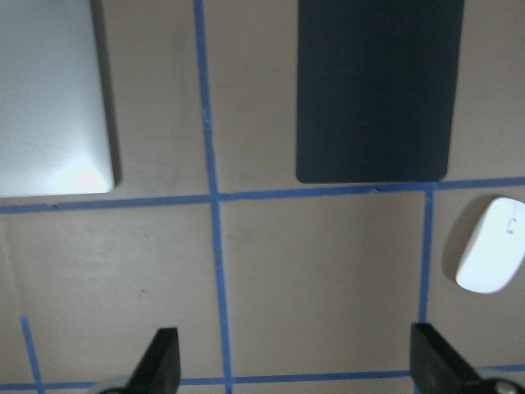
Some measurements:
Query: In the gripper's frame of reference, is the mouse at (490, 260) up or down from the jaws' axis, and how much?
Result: down by 1.4 inches
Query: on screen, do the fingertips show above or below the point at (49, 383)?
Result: above
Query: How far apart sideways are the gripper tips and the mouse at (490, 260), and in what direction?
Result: right by 9.4 inches
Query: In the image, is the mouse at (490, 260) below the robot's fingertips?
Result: no
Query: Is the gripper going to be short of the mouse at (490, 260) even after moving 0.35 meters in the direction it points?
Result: no
